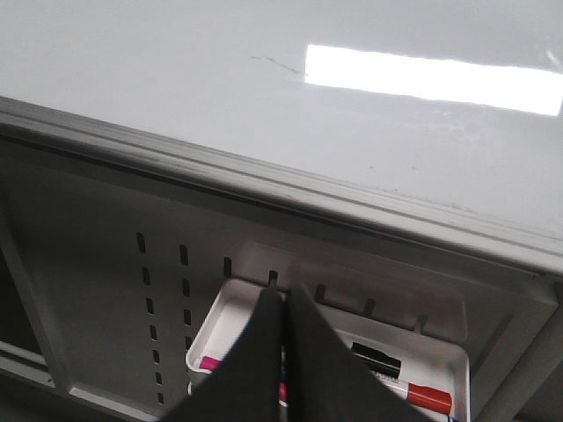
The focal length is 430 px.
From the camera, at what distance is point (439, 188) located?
0.226 meters

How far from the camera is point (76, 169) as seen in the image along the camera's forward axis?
299 mm

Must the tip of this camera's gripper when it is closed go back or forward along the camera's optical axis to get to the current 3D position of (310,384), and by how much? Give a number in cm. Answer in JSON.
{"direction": "back", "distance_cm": 4.7}

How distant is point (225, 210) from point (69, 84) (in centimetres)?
12.0

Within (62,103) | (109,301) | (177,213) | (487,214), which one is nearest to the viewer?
(487,214)

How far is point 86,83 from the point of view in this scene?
25.9cm

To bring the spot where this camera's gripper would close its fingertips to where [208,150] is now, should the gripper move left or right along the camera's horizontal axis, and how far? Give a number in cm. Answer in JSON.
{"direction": "left", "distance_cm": 4.4}

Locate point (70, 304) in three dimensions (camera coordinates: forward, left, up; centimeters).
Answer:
(45.2, 22.3, -10.7)

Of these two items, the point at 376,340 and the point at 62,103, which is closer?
the point at 62,103

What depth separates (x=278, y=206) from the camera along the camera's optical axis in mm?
239

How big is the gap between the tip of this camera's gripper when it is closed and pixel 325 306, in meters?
0.242

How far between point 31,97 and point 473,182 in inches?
10.17

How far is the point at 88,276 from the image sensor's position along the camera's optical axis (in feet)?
1.355

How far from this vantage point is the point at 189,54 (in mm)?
256

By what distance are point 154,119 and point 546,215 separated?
0.712ft

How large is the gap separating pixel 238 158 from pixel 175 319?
0.783 ft

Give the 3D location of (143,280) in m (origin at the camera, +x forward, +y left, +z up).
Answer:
(0.395, 0.129, -0.071)

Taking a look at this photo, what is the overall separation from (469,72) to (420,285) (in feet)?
0.490

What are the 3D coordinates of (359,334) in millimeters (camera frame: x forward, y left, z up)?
(346, -59, -106)

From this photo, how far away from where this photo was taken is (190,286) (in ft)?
1.253

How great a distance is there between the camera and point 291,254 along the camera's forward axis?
1.070 feet

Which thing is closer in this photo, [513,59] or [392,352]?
[513,59]

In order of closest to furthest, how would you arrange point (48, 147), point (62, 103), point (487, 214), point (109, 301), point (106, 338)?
point (487, 214), point (62, 103), point (48, 147), point (109, 301), point (106, 338)

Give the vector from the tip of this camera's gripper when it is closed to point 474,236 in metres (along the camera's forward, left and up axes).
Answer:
(0.101, -0.095, 0.015)

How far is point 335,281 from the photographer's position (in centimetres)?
33.5

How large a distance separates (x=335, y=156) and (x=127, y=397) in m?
0.467

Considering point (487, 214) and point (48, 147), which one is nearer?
point (487, 214)
